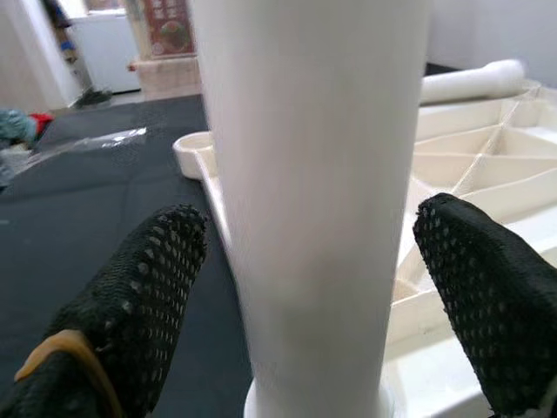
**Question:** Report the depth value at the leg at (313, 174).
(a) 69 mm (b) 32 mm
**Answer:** a

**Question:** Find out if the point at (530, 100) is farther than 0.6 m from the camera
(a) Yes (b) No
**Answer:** b

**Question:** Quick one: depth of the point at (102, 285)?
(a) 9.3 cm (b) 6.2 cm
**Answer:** b

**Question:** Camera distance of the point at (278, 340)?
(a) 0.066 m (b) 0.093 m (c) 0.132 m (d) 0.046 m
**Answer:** b

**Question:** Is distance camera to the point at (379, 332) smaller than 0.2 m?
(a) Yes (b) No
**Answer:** a

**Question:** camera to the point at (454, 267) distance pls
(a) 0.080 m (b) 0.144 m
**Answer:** a

